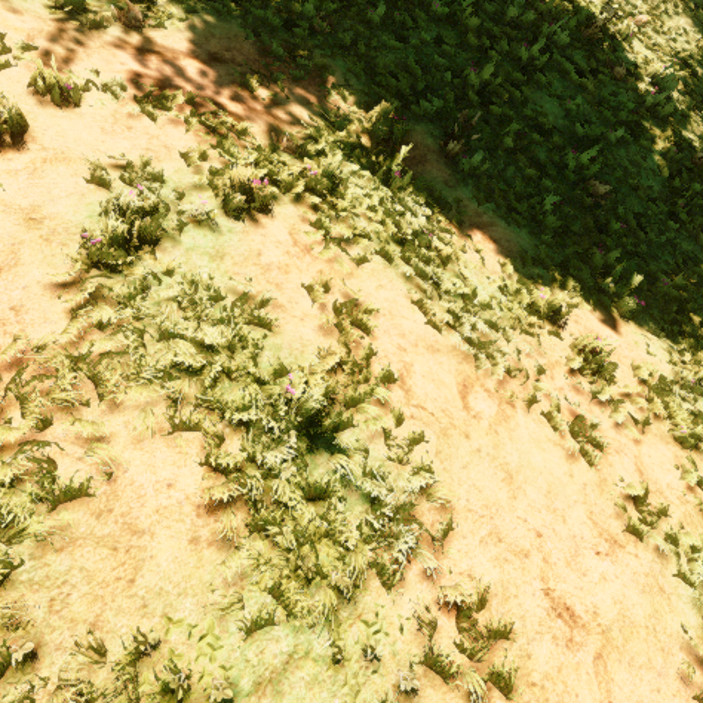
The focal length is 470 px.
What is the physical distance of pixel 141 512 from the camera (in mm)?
3210

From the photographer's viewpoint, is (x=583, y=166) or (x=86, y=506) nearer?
(x=86, y=506)

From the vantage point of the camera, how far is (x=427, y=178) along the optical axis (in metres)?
7.34

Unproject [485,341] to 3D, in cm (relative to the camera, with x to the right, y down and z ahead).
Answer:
(156, -13, 565)

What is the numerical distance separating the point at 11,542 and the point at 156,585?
92cm

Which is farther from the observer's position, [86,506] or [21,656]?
[86,506]

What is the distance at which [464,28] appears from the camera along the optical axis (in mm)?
9104

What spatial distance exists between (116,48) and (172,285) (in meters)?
4.24

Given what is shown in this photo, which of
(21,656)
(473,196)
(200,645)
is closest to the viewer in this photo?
(21,656)

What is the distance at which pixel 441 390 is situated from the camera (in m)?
4.96

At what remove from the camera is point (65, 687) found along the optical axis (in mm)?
2650

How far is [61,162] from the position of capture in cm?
451

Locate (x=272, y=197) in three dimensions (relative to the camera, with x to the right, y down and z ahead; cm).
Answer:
(-95, -184, 553)

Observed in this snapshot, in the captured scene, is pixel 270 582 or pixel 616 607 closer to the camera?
pixel 270 582

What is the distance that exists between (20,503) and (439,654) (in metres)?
3.06

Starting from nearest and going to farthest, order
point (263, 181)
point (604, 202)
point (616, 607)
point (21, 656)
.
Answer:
point (21, 656) < point (616, 607) < point (263, 181) < point (604, 202)

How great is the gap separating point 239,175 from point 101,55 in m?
2.88

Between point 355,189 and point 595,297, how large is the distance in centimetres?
397

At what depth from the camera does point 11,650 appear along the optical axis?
8.44 ft

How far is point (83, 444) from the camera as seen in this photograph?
3.26 m

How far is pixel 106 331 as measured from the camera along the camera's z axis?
12.2 feet

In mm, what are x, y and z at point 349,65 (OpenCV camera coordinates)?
(-49, -4780, 7747)

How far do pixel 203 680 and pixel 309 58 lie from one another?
8202 millimetres
